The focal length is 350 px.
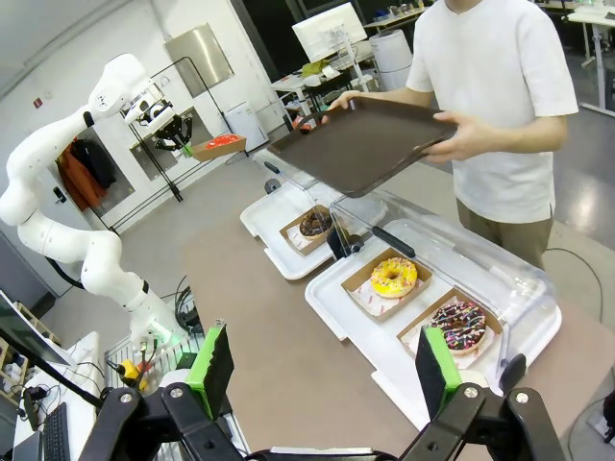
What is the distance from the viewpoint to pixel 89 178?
3.591 metres

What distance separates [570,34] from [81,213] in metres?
6.571

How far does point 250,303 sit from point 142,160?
379.0cm

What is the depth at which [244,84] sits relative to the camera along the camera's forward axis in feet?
13.675

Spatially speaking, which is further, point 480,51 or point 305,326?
point 305,326

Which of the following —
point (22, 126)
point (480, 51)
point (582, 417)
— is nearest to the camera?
point (582, 417)

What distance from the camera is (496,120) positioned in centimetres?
60.6

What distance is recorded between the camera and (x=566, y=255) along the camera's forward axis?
4.738ft

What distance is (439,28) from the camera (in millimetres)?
599

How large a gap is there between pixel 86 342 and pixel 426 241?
123.7 centimetres

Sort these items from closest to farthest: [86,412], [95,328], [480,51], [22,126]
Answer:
[480,51] < [86,412] < [95,328] < [22,126]

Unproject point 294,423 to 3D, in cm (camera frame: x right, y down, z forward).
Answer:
(-2.4, 32.5, 55.1)

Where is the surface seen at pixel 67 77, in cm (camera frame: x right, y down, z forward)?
(-284.7, -189.9, 311.0)

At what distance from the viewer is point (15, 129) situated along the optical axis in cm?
298.0

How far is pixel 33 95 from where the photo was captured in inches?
116.50

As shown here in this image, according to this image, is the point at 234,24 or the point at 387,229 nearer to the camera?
the point at 387,229

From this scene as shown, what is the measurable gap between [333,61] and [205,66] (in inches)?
67.81

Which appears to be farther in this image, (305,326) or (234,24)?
(234,24)

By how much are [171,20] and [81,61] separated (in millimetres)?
1209

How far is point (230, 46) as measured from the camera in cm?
389.2

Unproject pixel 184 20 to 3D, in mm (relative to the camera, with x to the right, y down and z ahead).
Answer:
(-1510, -2662, 3507)

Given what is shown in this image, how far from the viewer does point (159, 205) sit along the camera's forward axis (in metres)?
4.213

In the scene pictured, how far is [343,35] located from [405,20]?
2302mm
